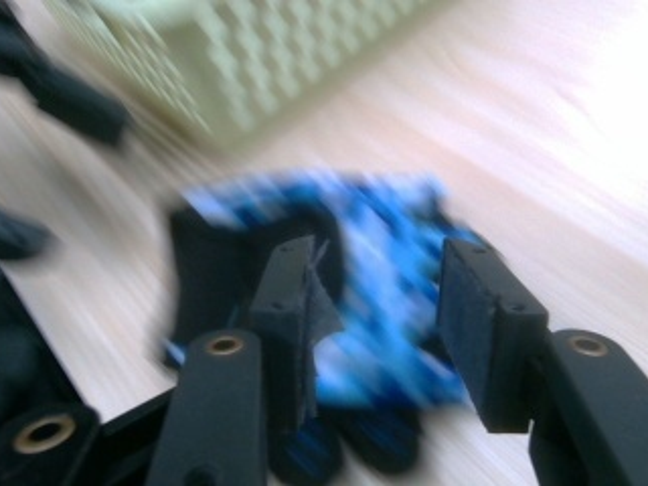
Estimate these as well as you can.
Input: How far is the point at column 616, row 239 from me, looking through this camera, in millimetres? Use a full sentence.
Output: The z-distance from the camera to the point at column 616, row 239 is 176 millimetres.
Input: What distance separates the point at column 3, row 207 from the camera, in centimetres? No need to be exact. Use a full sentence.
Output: The distance between the lens and the point at column 3, row 207 is 23 centimetres.
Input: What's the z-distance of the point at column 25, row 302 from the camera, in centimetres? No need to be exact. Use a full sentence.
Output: Seen from the camera, the point at column 25, row 302 lies at a depth of 20 centimetres.
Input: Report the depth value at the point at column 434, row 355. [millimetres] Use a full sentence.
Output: Seen from the camera, the point at column 434, row 355 lies at a depth of 130 millimetres.
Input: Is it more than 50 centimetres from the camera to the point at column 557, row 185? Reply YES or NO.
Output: NO
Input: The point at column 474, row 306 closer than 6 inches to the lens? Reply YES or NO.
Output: YES
